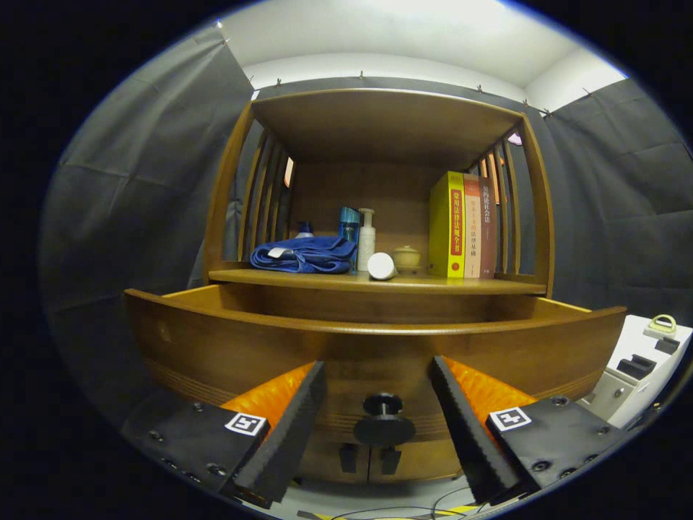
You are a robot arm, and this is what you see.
Question: please estimate depth for the drawer at pixel <256, 347>
In cm, please.
Answer: It's about 16.3 cm away.

Question: the depth at the crumpled blue cloth at pixel <303, 255> (cm)?
Answer: Looks like 44.7 cm.

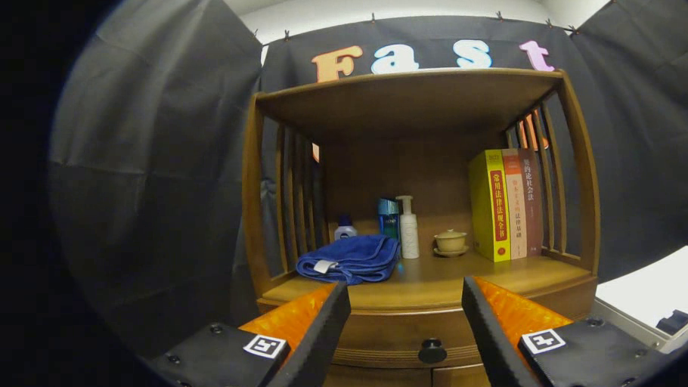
Question: please estimate depth for the folded blue towel at pixel <350, 258>
In cm, please.
Answer: It's about 49.5 cm away.

Question: the depth at the squat lidded ceramic cup at pixel <450, 241> (cm)?
Answer: Looks like 60.3 cm.

